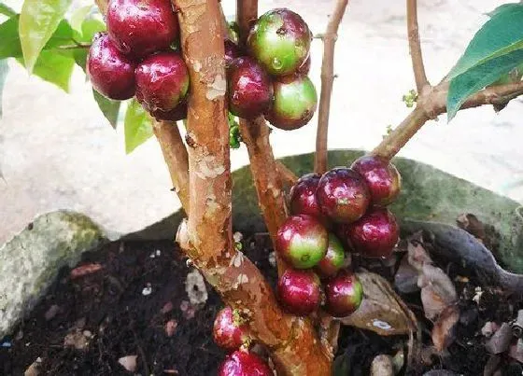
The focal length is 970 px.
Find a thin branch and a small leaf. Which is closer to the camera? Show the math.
Thin branch: pixel (174, 158), depth ≈ 39.3 cm
Small leaf: pixel (136, 126), depth ≈ 47.7 cm
Compare the depths: 39.3 < 47.7
Closer to the camera: thin branch
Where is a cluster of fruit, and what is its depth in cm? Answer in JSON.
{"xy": [350, 227], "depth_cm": 40.3}
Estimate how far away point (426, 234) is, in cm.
53.6
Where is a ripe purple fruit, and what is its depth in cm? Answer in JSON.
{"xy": [280, 41], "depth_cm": 33.8}
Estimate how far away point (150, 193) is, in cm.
65.8
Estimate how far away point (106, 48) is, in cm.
33.2
